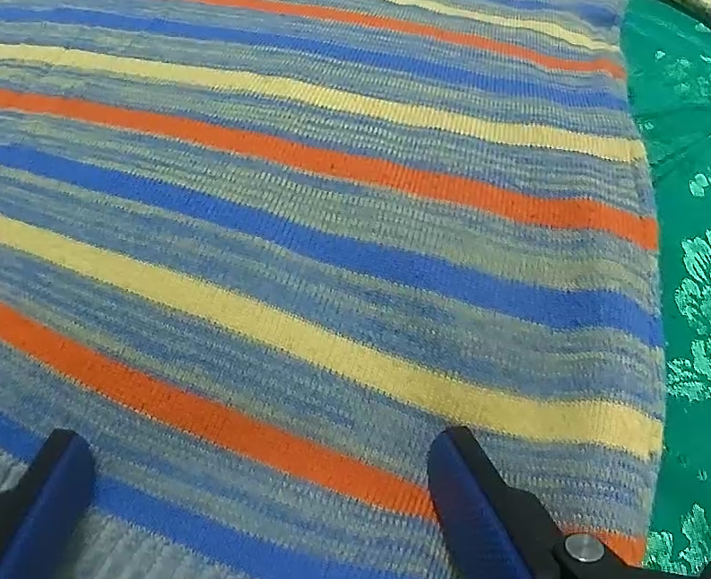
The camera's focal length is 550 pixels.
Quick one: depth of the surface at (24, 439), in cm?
9.7
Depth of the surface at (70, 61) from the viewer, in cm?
16.0
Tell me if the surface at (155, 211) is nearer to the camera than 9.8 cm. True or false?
False.
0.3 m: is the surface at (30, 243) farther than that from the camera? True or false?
False.
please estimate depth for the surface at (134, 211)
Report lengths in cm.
12.7
